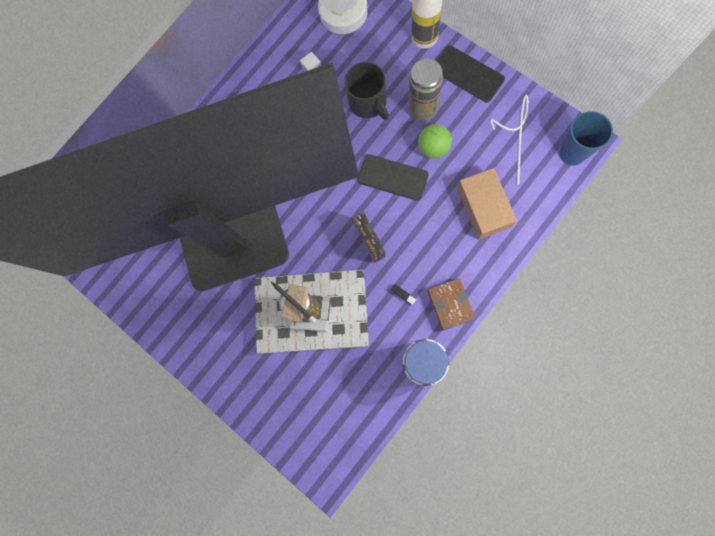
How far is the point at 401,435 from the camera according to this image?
70.64 inches

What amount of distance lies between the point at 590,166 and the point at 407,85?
1.418ft

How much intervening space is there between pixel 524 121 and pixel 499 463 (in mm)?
1187

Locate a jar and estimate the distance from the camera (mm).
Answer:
(425,362), 909 mm

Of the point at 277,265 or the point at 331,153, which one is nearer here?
the point at 331,153

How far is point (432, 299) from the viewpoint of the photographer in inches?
40.36

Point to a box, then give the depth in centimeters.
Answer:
(299, 298), 86.6 centimeters

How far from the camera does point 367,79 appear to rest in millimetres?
1135

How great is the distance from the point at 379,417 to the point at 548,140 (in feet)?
2.24

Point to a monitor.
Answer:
[185, 185]

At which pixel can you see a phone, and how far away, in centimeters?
[470,74], 112.7 centimeters

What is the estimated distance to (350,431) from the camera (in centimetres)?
102.1

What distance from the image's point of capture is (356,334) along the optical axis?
102.9 cm

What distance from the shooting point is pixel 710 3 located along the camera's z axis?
1.06 meters

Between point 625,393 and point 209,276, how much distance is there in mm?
1464

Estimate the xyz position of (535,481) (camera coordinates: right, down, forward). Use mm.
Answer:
(604, 725, 1731)

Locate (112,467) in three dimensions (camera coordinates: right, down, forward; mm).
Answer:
(-893, 727, 1859)

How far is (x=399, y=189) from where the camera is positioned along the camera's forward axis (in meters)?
1.09

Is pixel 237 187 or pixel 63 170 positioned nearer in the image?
pixel 63 170

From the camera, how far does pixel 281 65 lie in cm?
117.9

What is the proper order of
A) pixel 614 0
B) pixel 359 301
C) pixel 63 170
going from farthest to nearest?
pixel 614 0 → pixel 359 301 → pixel 63 170
